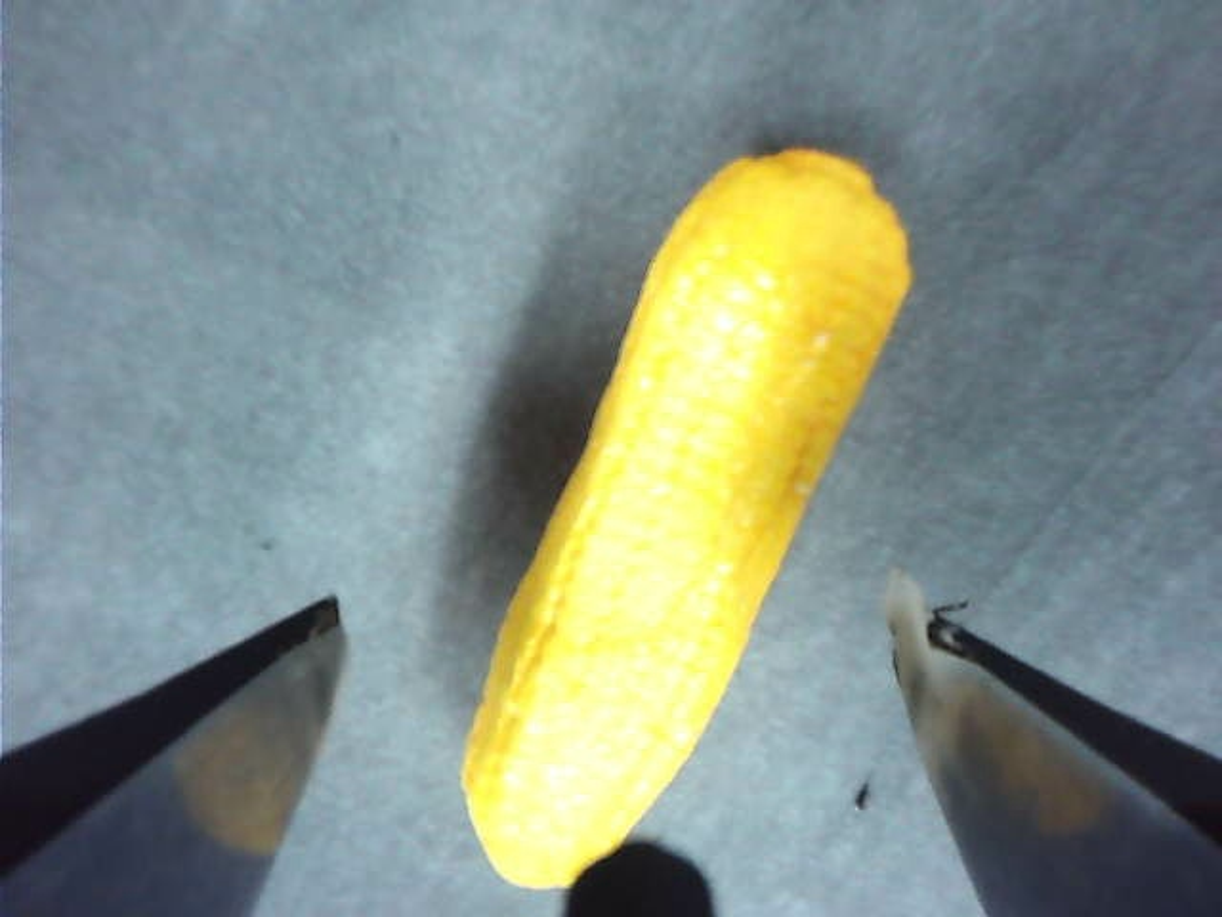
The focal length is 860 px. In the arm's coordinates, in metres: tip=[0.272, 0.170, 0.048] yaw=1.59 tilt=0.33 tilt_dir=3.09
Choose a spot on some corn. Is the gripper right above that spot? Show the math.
Corn: at (774, 291)
Spot straight below the gripper: (624, 615)
Error right in the picture ≈ 0.022 m
Error up in the picture ≈ 0.052 m
Picture right, in the arm's axes = (cos(yaw), sin(yaw)) = (cos(1.59), sin(1.59)) = (-0.019, 1.000)
Picture up, in the arm's axes = (-sin(yaw), cos(yaw)) = (-1.000, -0.019)
Move = error right × picture right + error up × picture up = 0.022 × (-0.019, 1.000) + 0.052 × (-1.000, -0.019) = (-0.052, 0.021) m
Target = tip + move = (0.272, 0.170) + (-0.052, 0.021) = (0.220, 0.191) m
Distance to move = √((-0.052)² + 0.021²) = 0.056 m
Lined up (within 0.02 m)? 0.056 ≥ 0.02, so no
